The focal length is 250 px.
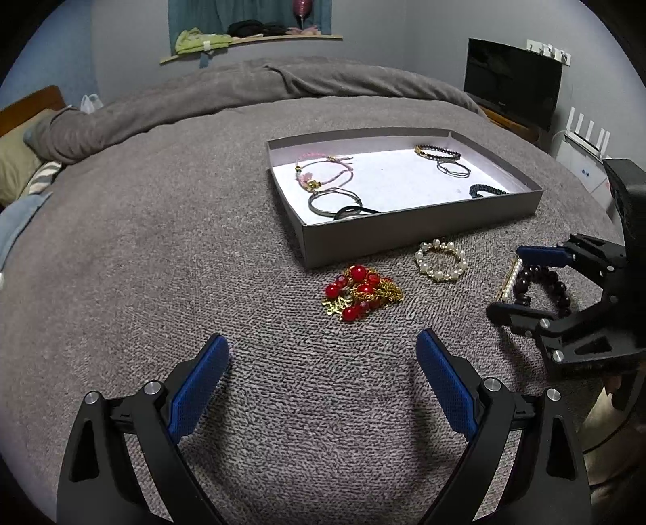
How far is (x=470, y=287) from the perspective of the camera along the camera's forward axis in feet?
0.498

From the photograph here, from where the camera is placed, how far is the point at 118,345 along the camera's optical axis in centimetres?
12.1

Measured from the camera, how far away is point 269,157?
0.254 metres

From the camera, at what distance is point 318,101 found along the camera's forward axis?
580mm

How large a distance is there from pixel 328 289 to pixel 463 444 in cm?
12.7

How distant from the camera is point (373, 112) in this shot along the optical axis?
496mm

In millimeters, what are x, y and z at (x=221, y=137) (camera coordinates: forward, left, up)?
(404, 195, 248)

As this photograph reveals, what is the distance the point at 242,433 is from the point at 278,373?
38mm

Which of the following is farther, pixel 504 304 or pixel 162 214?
pixel 162 214

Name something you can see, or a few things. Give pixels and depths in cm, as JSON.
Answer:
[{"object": "round pearl hair clip", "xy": [440, 261], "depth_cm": 16.8}, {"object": "bed", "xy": [162, 226], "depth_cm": 22.1}]

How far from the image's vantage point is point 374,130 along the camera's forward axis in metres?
0.294

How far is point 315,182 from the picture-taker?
243 millimetres

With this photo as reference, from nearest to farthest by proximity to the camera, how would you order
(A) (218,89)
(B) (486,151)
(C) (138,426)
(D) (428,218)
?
(C) (138,426) → (D) (428,218) → (B) (486,151) → (A) (218,89)

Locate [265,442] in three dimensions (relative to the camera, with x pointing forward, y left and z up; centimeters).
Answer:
(9.8, 2.9, -8.6)

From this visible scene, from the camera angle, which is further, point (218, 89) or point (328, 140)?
point (218, 89)

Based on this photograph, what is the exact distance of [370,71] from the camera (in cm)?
63.5

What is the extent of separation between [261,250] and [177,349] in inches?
3.80

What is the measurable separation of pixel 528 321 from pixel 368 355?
0.107 meters
